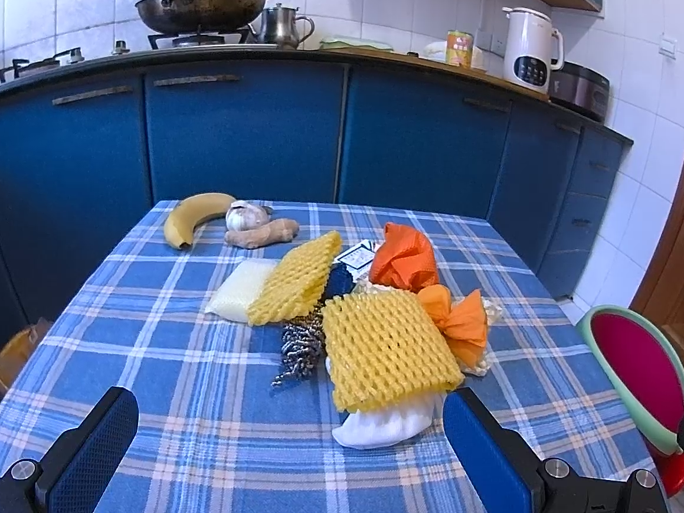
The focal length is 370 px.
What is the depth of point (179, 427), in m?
0.23
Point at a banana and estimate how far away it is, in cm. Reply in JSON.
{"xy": [202, 207], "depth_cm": 47.3}
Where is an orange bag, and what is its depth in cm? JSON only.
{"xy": [405, 263], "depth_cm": 32.6}
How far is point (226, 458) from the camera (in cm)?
20.8
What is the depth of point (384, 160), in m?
0.74
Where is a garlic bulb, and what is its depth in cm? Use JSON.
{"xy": [244, 215], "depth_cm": 44.7}
